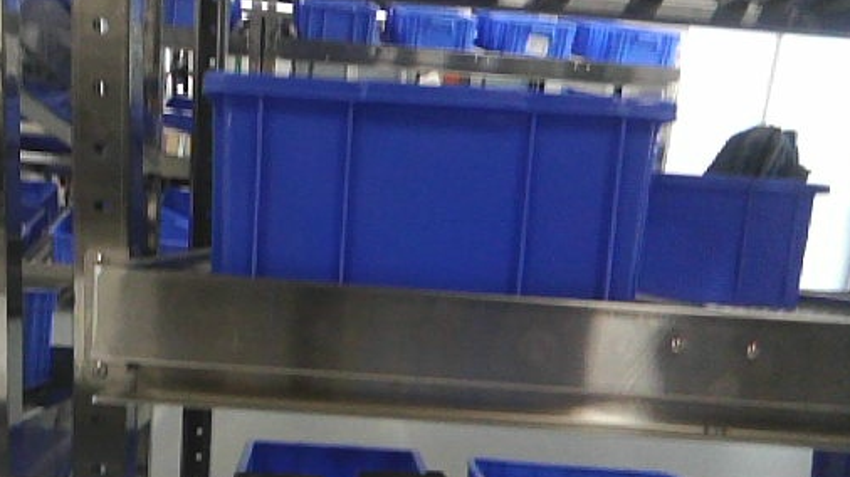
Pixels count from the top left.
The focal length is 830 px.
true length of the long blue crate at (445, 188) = 329mm.
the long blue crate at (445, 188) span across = 150mm.
